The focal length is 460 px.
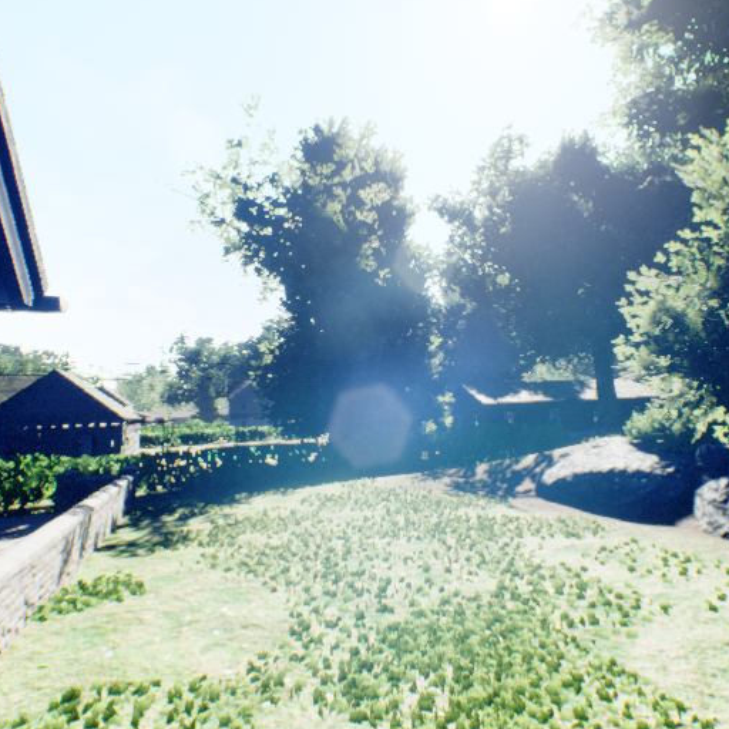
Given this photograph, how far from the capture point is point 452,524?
9.09 metres

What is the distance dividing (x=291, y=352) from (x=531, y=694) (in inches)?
1035

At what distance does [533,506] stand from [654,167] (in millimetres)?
30964

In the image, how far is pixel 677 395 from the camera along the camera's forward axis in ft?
14.3

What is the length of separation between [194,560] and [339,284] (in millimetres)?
23616

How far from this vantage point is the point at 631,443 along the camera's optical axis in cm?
1099

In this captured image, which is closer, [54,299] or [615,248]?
[54,299]

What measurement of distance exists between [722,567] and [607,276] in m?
39.9

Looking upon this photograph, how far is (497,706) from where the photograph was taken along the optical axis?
3600 millimetres

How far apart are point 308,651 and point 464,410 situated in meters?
47.5

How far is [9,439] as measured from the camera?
43.8 m

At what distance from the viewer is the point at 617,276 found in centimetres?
3520

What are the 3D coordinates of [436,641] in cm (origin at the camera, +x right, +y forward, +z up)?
(73, 465, -270)

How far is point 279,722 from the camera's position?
3.75 m

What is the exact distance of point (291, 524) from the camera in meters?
10.1

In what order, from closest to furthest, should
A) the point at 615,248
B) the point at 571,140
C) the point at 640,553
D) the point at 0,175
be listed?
the point at 0,175, the point at 640,553, the point at 571,140, the point at 615,248

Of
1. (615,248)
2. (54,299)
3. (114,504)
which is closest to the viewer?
(54,299)

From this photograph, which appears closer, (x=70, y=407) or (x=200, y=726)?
(x=200, y=726)

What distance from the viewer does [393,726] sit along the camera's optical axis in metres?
3.50

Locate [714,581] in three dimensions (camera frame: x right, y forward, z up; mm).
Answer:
(4447, 5637, -2738)

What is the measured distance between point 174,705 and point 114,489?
7507 mm

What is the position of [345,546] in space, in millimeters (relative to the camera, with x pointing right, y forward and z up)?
(-286, 8140, -3084)

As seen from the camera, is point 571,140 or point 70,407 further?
point 70,407
